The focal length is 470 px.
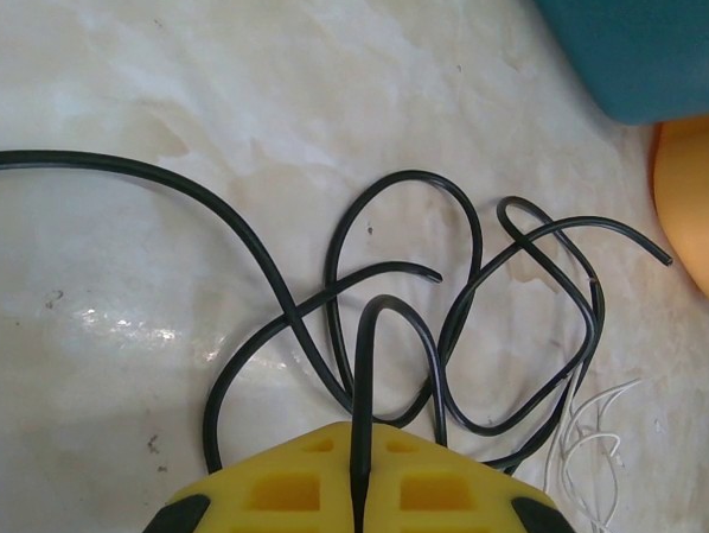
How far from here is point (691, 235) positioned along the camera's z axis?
25.5 centimetres

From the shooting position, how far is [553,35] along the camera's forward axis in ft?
0.679

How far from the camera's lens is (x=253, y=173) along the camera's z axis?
117mm

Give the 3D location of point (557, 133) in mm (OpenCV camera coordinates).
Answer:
(90, -59, 207)

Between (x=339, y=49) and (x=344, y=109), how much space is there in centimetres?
1.8

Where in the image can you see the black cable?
(401,176)

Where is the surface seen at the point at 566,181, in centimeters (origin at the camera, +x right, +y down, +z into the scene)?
(9.6, -3.8, 21.0)

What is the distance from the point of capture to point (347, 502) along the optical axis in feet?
0.206

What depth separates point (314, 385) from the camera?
0.412ft

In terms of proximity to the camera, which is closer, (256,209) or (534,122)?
(256,209)

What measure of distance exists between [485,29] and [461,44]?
0.057 ft

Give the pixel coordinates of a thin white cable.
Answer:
(589, 444)

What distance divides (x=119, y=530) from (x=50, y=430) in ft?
0.085

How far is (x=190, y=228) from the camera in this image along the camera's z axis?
107mm

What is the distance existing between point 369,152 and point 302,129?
0.023 metres

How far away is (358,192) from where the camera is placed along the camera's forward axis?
0.137m

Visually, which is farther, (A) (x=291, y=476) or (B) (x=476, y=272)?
(B) (x=476, y=272)

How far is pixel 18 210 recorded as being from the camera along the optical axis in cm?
8.8

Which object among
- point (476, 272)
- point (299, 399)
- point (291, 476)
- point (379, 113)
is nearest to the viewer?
point (291, 476)
